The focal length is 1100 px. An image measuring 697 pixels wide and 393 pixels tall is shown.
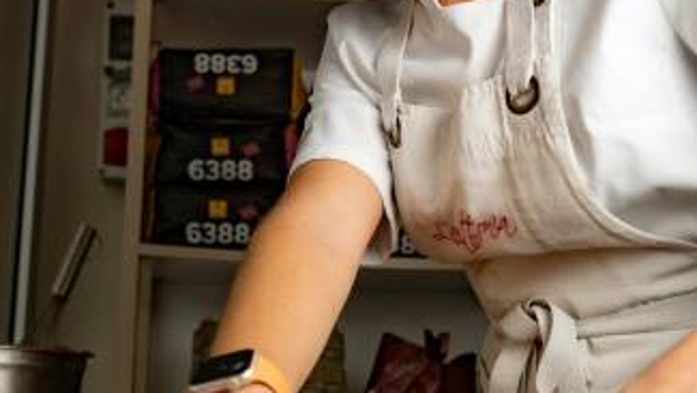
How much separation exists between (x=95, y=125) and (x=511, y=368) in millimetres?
1699

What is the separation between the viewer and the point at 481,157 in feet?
3.05

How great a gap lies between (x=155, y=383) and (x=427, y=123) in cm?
140

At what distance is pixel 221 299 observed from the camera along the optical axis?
7.36 ft

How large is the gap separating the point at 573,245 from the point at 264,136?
3.60ft

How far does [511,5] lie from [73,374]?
2.53 ft

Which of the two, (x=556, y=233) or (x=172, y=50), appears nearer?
(x=556, y=233)

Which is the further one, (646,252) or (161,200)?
(161,200)

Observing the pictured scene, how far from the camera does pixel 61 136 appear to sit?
244 cm

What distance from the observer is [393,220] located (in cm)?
104

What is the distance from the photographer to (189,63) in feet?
6.37

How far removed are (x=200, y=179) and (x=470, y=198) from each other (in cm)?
102

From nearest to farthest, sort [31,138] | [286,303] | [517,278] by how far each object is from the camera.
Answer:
1. [286,303]
2. [517,278]
3. [31,138]

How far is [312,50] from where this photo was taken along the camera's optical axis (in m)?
2.18

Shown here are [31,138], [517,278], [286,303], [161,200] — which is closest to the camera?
[286,303]

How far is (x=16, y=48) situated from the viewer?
232 cm

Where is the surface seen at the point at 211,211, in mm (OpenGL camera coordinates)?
(-238, -26, -1899)

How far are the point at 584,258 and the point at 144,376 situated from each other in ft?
4.16

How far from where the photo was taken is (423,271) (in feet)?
6.39

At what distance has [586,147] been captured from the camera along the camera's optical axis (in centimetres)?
87

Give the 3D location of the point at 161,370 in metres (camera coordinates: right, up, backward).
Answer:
(-0.38, -0.36, -2.25)

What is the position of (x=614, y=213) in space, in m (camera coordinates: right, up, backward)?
(0.21, -0.01, -0.89)

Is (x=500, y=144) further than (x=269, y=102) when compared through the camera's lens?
No
